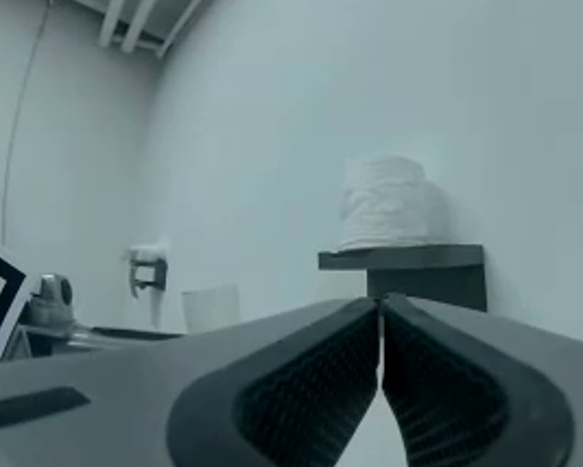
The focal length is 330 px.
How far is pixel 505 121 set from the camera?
29.7 cm

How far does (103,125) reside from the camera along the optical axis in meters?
2.059

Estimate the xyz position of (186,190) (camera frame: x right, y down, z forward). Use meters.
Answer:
(-0.363, -0.135, 1.166)

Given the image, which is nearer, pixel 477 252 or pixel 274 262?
pixel 477 252

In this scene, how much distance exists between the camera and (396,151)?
16.86 inches

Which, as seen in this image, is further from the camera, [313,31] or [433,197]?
[313,31]

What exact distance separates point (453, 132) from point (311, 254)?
306 mm

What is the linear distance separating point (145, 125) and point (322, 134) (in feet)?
6.632

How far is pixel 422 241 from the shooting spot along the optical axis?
1.078 feet

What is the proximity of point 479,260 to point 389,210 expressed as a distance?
0.354ft

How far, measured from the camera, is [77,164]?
195.7cm

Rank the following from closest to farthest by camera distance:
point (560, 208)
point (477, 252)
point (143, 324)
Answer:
point (560, 208) < point (477, 252) < point (143, 324)

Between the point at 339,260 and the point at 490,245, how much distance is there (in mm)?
164

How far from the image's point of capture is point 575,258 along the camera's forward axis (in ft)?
0.788

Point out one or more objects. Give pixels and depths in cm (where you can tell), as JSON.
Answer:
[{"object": "holder", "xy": [415, 271]}, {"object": "roll", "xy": [394, 206], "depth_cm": 32.9}]

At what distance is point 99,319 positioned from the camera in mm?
1911

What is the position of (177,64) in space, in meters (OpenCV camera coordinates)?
(-0.744, -0.981, 1.869)

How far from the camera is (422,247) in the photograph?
11.09 inches
